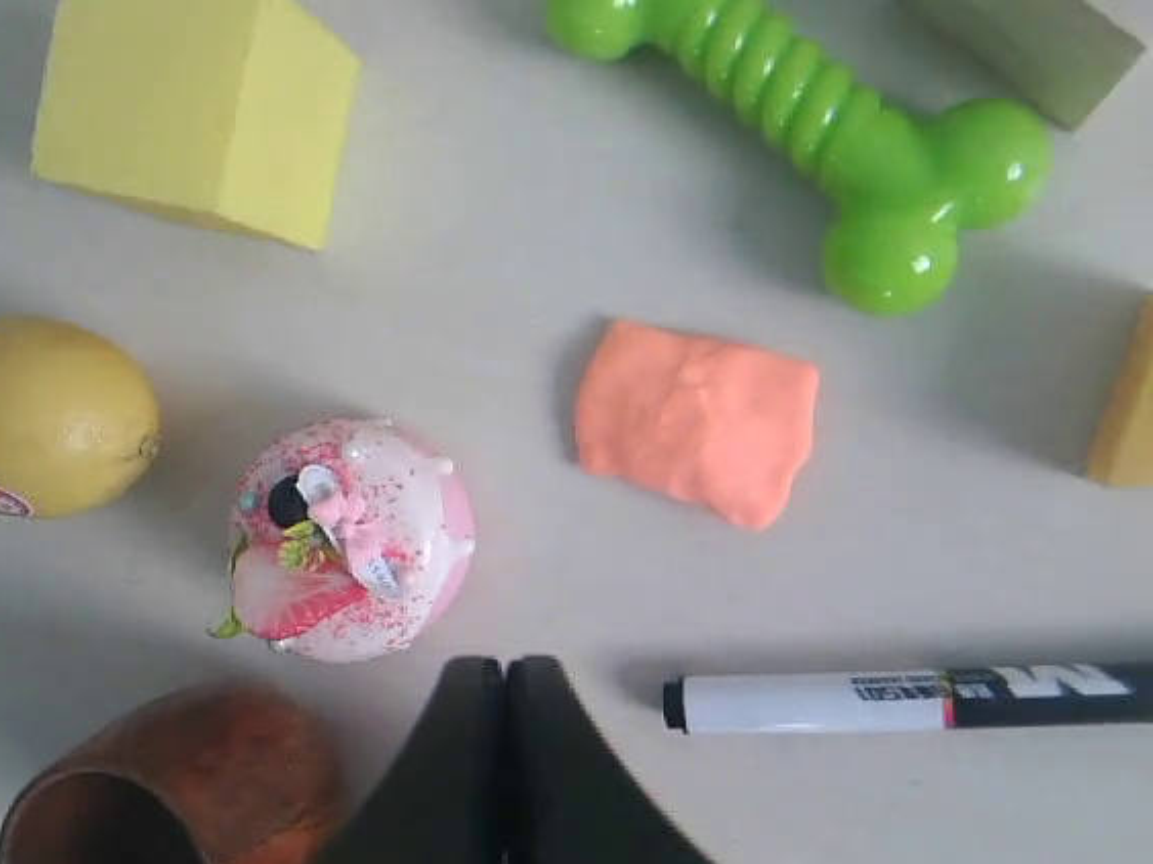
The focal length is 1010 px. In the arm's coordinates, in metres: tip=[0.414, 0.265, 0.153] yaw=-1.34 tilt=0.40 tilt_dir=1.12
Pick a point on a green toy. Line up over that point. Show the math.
Green toy: at (910, 179)
Spot straight below the gripper: (680, 509)
Error right in the image: about 0.053 m
Error up in the image: about 0.086 m
Image right, in the arm's axes = (cos(yaw), sin(yaw)) = (cos(-1.34), sin(-1.34)) = (0.229, -0.973)
Image up, in the arm's axes = (-sin(yaw), cos(yaw)) = (0.973, 0.229)
Move = error right * image right + error up * image up = 0.053 * (0.229, -0.973) + 0.086 * (0.973, 0.229) = (0.096, -0.032) m
Target = tip + move = (0.414, 0.265) + (0.096, -0.032) = (0.510, 0.233) m
Distance to move = sqrt(0.096^2 + (-0.032)^2) = 0.101 m
Lined up before moving (within 0.02 m)? 0.101 >= 0.02, so no
